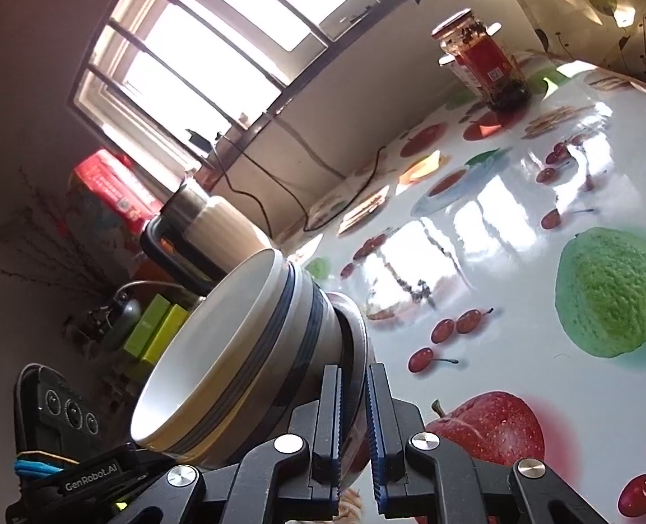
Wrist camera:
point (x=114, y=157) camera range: 30.6 in
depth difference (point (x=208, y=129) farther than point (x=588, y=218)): 23.5 in
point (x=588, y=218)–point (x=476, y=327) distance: 4.3 in
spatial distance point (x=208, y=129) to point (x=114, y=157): 11.2 in
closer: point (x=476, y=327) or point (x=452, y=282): Point (x=476, y=327)
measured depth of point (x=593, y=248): 6.4 in
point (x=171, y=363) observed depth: 7.0 in
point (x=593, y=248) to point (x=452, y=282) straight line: 4.4 in
